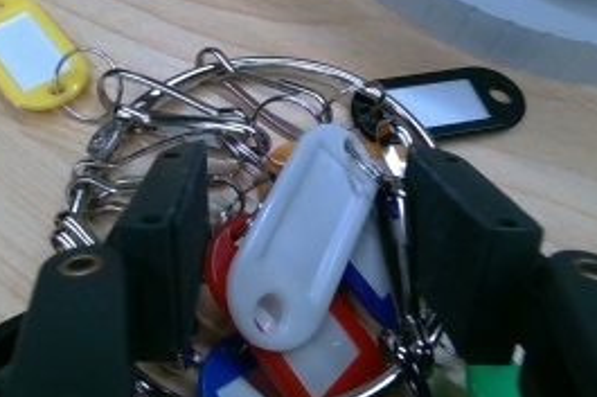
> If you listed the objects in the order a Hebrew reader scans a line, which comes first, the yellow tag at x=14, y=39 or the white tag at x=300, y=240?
the white tag
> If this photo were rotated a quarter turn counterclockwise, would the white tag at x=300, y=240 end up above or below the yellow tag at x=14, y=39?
above
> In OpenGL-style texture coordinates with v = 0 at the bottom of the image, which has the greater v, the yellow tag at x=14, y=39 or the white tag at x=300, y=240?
the yellow tag
